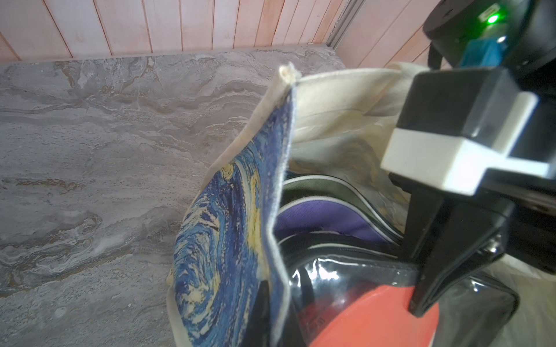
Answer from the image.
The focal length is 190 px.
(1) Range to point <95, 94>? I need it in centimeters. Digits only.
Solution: 34.3
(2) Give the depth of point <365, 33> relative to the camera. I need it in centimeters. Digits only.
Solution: 65.3
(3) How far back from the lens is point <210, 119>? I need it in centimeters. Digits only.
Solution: 40.2
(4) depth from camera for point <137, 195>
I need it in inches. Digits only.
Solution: 12.1
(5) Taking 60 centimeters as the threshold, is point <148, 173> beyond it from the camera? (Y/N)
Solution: N
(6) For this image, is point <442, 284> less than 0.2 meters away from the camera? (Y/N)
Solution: Y
